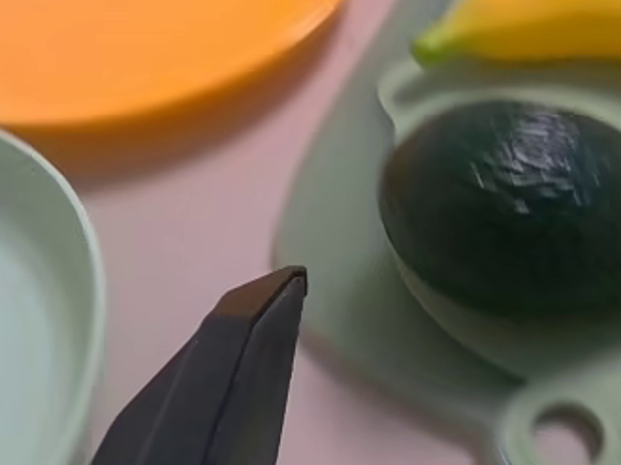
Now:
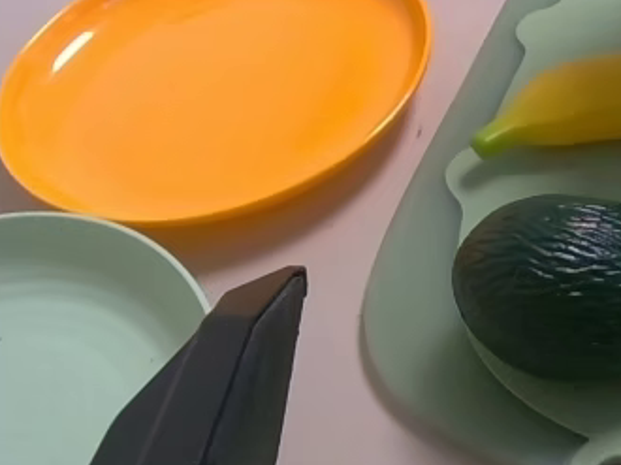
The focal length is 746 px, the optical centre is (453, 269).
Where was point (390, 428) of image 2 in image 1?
[302, 367]
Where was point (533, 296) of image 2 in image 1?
[471, 210]
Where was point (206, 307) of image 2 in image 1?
[85, 223]
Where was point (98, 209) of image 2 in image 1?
out of view
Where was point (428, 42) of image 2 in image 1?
out of view
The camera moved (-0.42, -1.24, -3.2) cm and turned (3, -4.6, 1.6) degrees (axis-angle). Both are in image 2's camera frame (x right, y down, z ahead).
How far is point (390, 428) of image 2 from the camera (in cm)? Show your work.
In image 1: (302, 367)
Lens distortion: small
Corrected for the turn = (302, 367) rotated by (-3, 4.6, -1.6) degrees = (366, 409)
Disparity in x = 366 − 390 = -24 px
Pixels from centre = 366 − 453 = -87 px
Depth = (focal length × move right − pixels from centre × move ahead) ÷ disparity = (746 × (-0.42) − (-87) × (-3.2)) ÷ (-24) = (-313.32 − 278.4) ÷ (-24) = -591.72 ÷ (-24) = 24.7 cm
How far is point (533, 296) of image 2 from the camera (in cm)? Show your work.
In image 1: (471, 210)
Lens distortion: small
Corrected for the turn = (471, 210) rotated by (-3, 4.6, -1.6) degrees = (530, 248)
Disparity in y = 248 − 296 = -48 px
Pixels from centre = 248 − 269 = -21 px
Depth = (focal length × move down − pixels from centre × move ahead) ÷ disparity = (746 × (-1.24) − (-21) × (-3.2)) ÷ (-48) = (-925.04 − 67.2) ÷ (-48) = -992.24 ÷ (-48) = 20.7 cm
